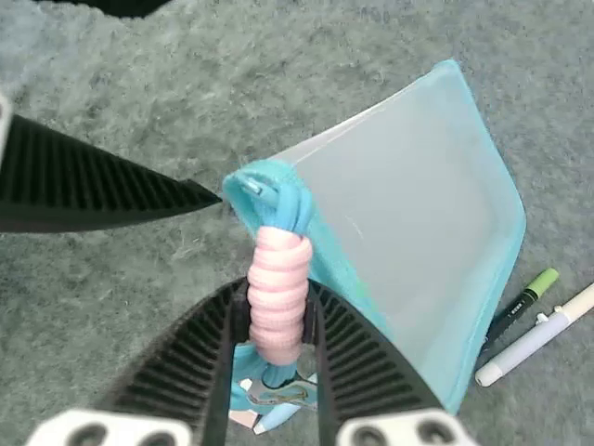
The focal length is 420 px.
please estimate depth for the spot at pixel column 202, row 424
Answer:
Somewhere near 3.1 inches.
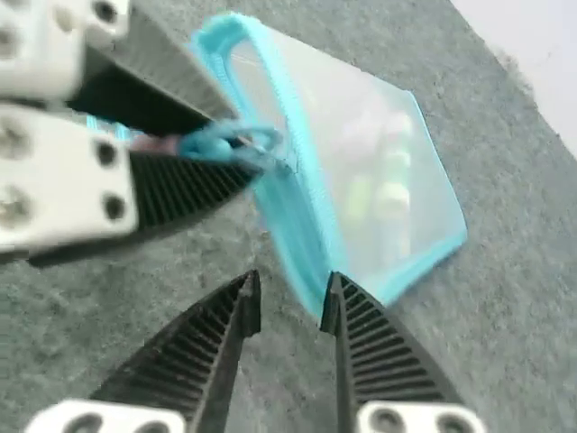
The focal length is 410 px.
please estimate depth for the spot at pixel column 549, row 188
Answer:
Somewhere near 14.2 inches.
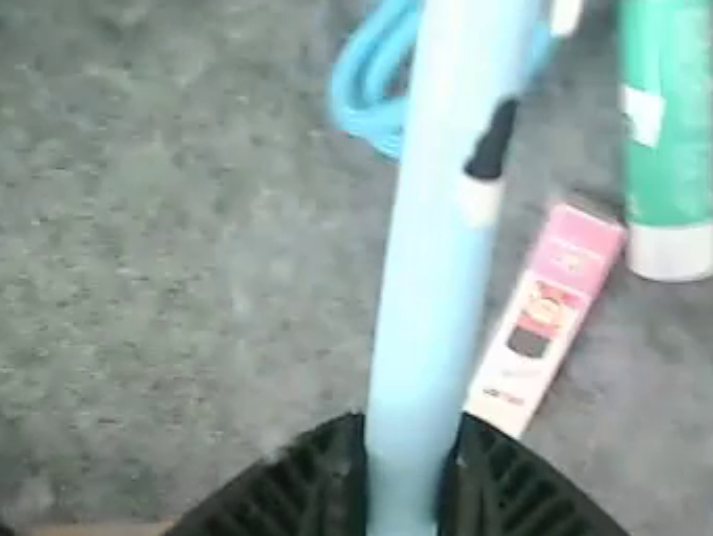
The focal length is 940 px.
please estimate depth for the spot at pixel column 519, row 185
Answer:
Somewhere near 8.6 inches.
